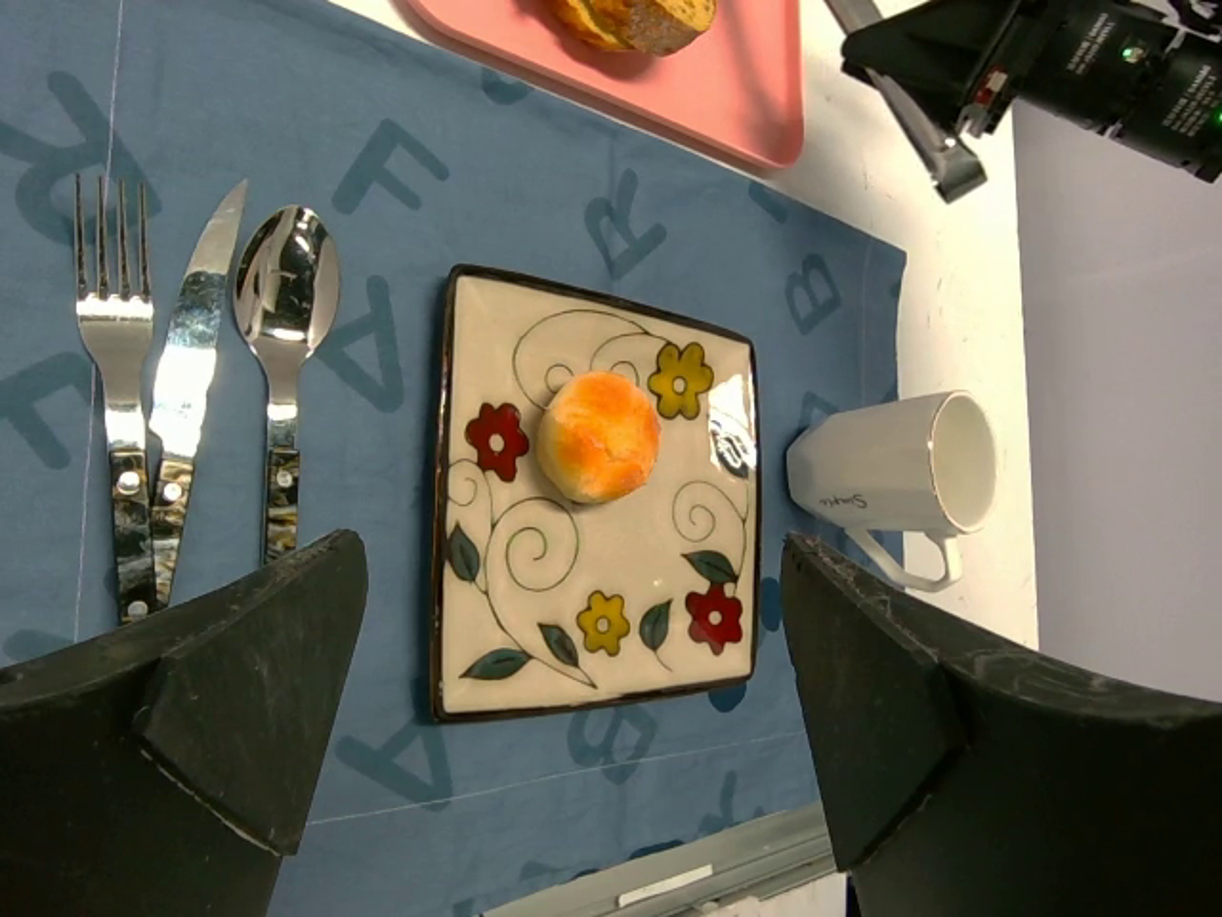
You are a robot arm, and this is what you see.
If a slot were cut just big enough for the floral square plate at (569, 606) to pass through lying flat, could the round bun at (600, 430) also pass through it?
a. no b. yes
b
If this photo were rotated a quarter turn counterclockwise, would the white mug at (902, 467) end up below or above the fork at (117, 319)?
a. below b. above
b
Assuming the lens faces south, is the round bun at (600, 430) east or west of the fork at (117, 319)?
a. west b. east
a
If you trim the photo inward from its left edge, which gets cut off first, the white mug at (902, 467) or the round bun at (600, 430)?
a. the white mug b. the round bun
b
In a smallest-to-largest lineup, would putting the round bun at (600, 430) after the floral square plate at (569, 606) be a mistake?
a. yes b. no
a
